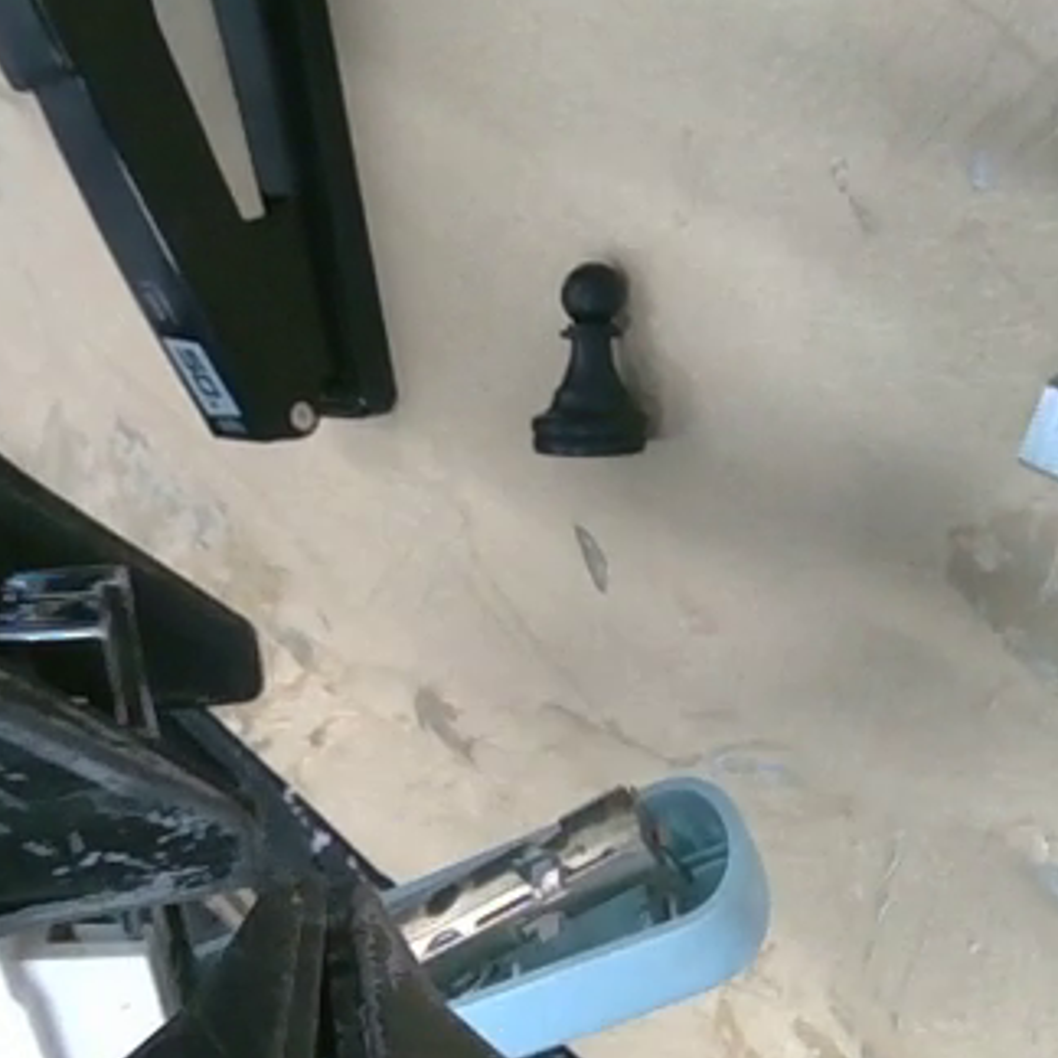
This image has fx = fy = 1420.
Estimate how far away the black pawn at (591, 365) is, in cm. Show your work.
Real span ≈ 3.2 cm
Edge pixels: (591, 266), (591, 455)
Apparent span = 455 - 266 = 189 px
Depth = focal length * real span / apparent span = 1420 * 3.2 / 189 = 24.0 cm
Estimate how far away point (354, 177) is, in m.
0.29
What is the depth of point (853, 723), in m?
0.25
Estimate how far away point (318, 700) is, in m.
0.40
